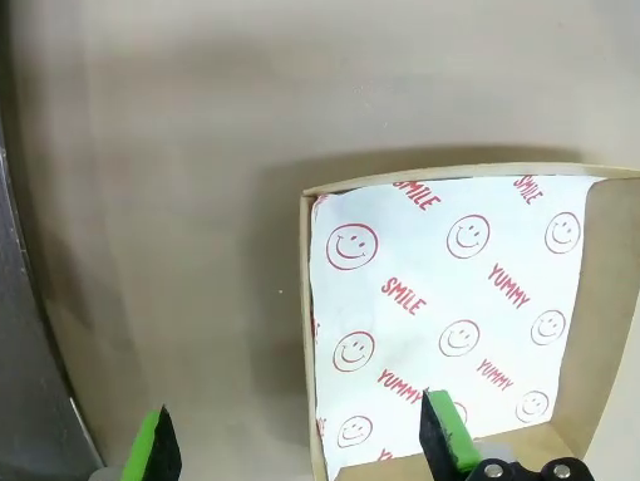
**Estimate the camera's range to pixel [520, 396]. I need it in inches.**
Roughly 7.6in.

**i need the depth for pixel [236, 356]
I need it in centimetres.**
16.7cm or so.

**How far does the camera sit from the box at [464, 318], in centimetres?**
Somewhere near 17.5cm.

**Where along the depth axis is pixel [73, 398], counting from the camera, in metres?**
The depth is 0.161m.

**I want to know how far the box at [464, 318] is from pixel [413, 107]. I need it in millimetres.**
About 85mm.

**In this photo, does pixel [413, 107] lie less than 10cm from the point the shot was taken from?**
No

